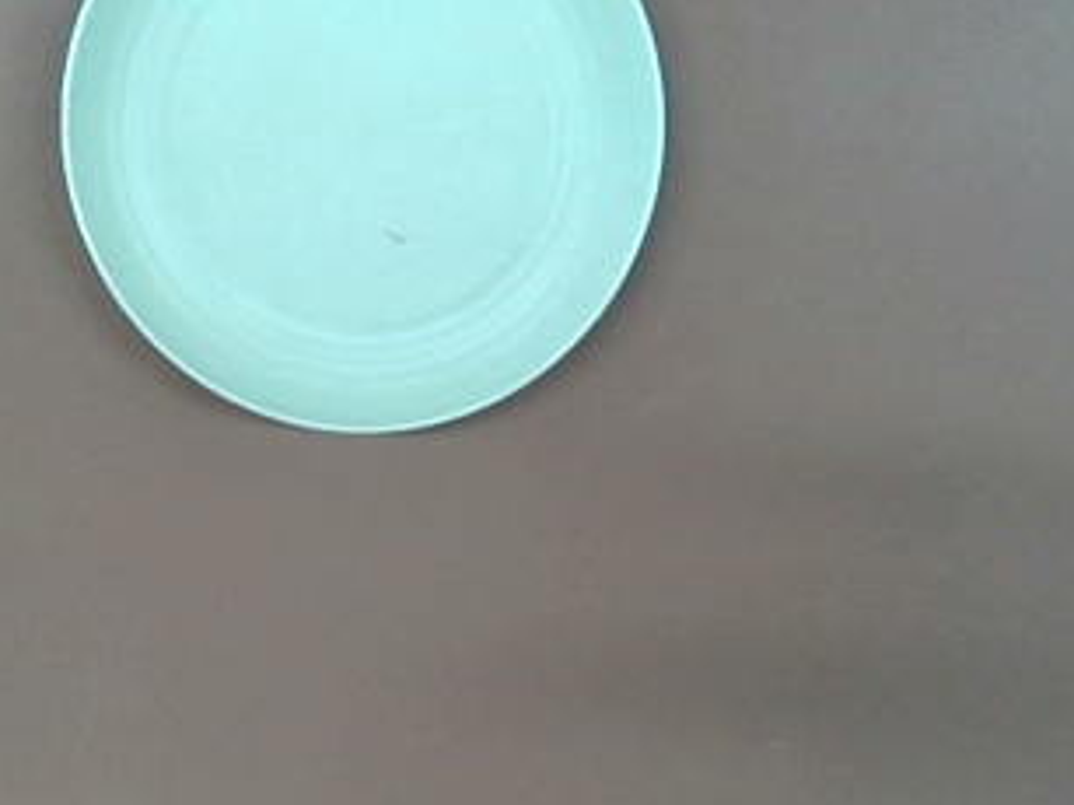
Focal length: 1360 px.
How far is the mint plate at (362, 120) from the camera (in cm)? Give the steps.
Real size ≈ 22.8 cm
Opposite edges: (61, 124), (666, 124)
Apparent size = 666 − 61 = 605 px
Distance = focal length × real size / apparent size = 1360 × 22.8 / 605 = 51.3 cm
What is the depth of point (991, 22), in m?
0.52
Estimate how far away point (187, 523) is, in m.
0.57
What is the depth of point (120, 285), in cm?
52.6
